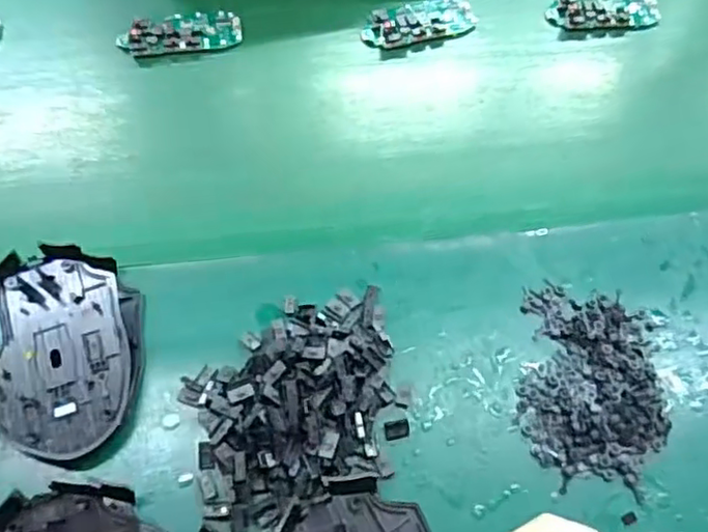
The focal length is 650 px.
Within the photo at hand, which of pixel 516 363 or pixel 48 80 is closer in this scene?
pixel 516 363

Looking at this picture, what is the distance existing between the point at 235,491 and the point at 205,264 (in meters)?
0.146

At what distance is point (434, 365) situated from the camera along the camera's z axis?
0.381 meters

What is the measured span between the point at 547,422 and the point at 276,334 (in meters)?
0.163

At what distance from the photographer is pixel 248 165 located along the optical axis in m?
0.470

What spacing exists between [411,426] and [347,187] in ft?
0.581

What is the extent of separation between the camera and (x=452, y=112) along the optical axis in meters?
0.489

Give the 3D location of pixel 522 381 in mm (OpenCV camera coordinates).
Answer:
(99, 67, 378)

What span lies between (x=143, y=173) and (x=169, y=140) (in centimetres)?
3.3

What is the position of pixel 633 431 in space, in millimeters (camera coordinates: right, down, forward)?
(155, 91, 359)

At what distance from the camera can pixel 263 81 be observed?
1.665 feet

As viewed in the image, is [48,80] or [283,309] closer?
[283,309]

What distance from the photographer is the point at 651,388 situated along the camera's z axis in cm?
37.1

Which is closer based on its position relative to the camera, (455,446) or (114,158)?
(455,446)

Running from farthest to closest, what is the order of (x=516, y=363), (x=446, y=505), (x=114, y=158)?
(x=114, y=158), (x=516, y=363), (x=446, y=505)

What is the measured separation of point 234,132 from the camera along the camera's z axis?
482 mm

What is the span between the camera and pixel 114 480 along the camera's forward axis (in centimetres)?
34.7

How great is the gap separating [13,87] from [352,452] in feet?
1.272

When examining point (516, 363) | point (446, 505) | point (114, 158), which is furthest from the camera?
point (114, 158)

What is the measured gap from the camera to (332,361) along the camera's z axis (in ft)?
1.203

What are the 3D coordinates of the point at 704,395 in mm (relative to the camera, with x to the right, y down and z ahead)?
(205, 75, 377)

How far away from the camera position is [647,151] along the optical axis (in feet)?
1.572
